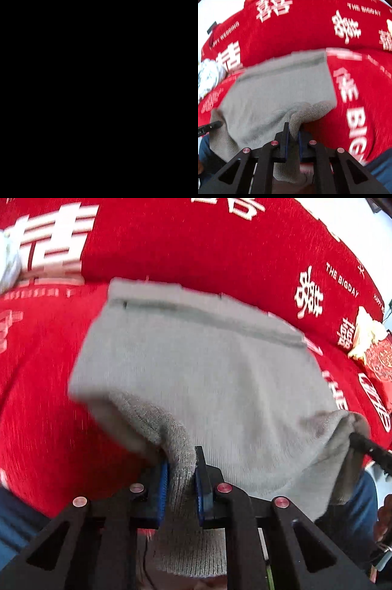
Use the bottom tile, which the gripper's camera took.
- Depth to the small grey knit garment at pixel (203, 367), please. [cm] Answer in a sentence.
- From the viewpoint of this photo, the small grey knit garment at pixel (203, 367) is 22.2 cm away.
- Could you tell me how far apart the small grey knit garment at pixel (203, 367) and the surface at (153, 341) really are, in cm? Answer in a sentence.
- Between the small grey knit garment at pixel (203, 367) and the surface at (153, 341), the distance is 7.2 cm.
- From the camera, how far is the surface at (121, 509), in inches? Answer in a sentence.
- The surface at (121, 509) lies at roughly 2.3 in from the camera.
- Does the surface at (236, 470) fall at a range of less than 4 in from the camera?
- no
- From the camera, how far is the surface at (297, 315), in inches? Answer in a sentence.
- The surface at (297, 315) sits 23.1 in from the camera.
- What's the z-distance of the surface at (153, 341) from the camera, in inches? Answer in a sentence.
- The surface at (153, 341) has a depth from the camera of 8.8 in.
